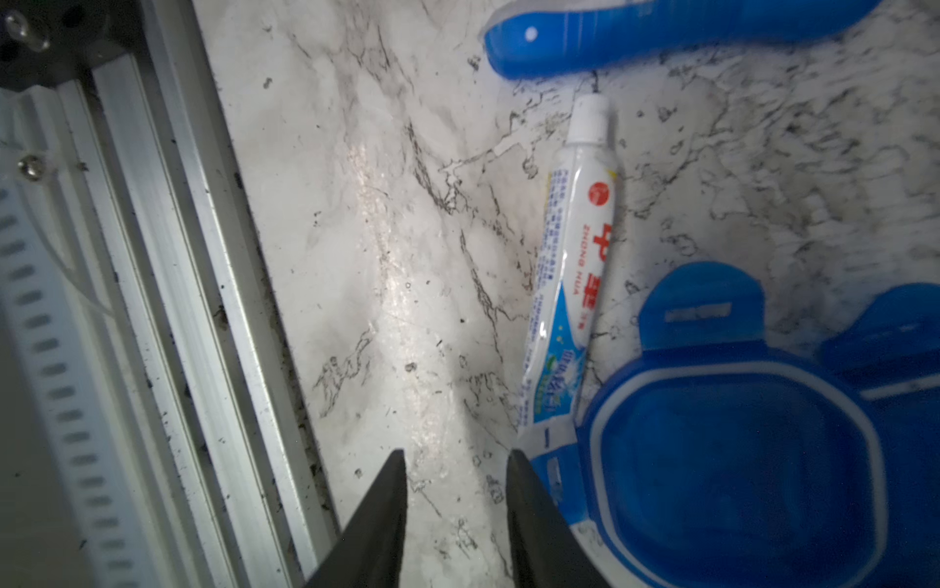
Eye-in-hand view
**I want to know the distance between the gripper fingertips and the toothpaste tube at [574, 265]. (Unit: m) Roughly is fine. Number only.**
0.07

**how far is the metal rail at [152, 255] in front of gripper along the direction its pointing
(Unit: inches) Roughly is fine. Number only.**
3

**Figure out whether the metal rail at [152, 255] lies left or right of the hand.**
left

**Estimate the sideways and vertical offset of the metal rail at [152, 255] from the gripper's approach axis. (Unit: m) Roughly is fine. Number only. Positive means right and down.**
[-0.13, -0.04]

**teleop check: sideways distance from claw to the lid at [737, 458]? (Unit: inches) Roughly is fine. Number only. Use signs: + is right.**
4

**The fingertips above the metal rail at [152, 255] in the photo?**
no

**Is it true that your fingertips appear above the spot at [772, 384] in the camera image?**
no

